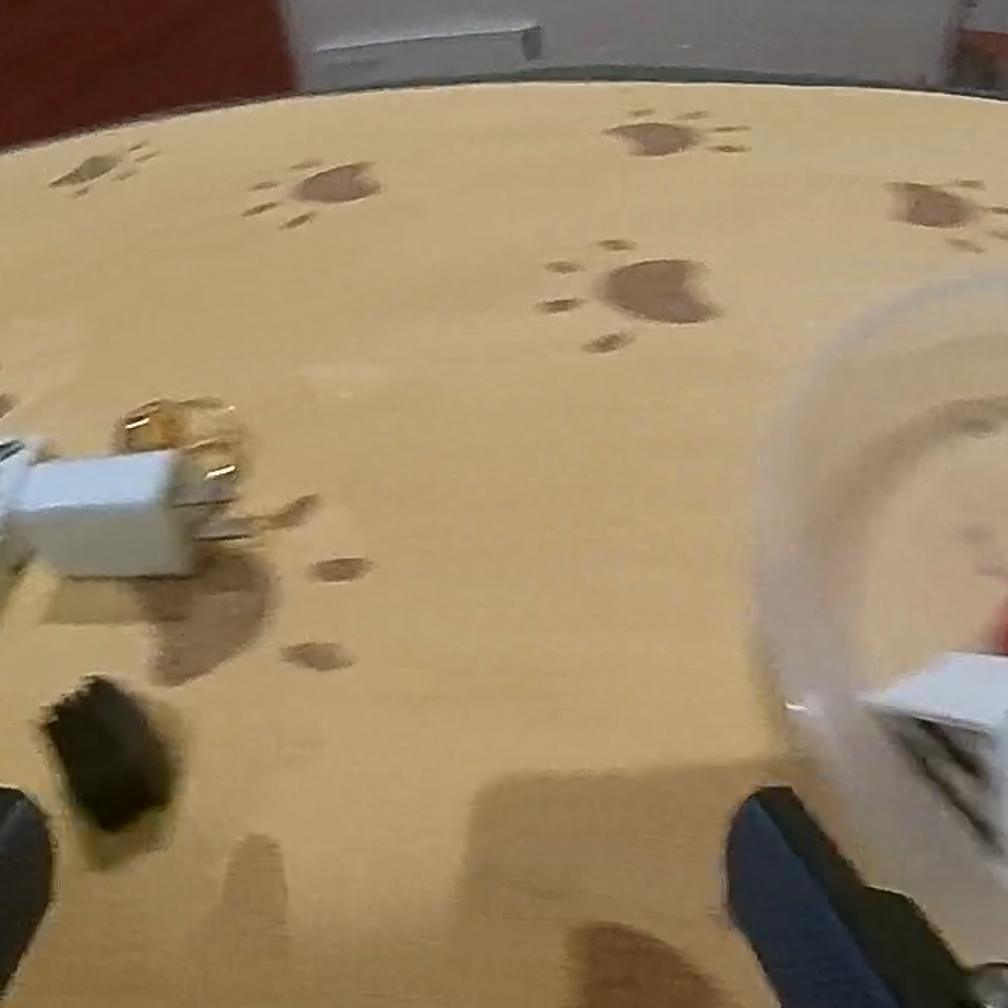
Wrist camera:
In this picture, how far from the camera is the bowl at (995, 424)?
Roughly 23cm.
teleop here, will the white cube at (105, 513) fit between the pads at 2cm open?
no
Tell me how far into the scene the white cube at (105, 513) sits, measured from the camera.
About 22cm from the camera.
